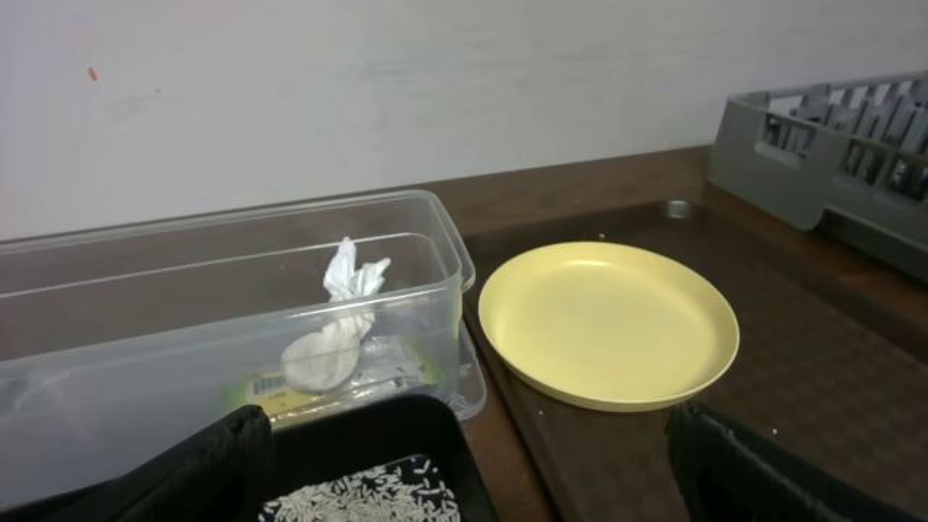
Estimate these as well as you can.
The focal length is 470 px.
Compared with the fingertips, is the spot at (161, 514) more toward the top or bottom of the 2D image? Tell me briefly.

The spot at (161, 514) is nearer the bottom of the 2D image than the fingertips.

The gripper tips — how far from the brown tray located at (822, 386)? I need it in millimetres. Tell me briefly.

Roughly 317 millimetres.

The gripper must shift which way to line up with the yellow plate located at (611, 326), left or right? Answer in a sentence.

It's right for the yellow plate located at (611, 326).

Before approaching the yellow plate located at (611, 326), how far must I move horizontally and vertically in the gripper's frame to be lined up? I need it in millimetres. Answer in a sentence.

It's 109 millimetres to the right and 130 millimetres down.

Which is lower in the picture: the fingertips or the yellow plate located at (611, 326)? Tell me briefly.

The fingertips are lower in the picture.

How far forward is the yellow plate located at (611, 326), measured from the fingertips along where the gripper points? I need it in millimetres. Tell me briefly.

Still 229 millimetres.

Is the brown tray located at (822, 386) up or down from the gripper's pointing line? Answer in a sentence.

To aim directly at the brown tray located at (822, 386), the end effector must shift, in its own frame, down.

